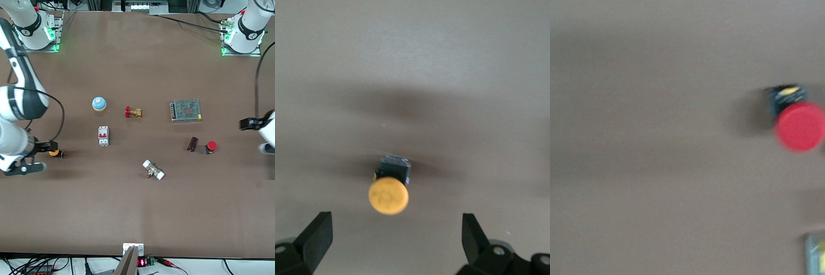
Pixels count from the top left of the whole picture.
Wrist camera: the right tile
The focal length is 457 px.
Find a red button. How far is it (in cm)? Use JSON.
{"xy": [799, 124], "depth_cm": 34.2}
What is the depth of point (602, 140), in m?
0.42
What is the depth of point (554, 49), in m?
0.39
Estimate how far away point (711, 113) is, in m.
0.41
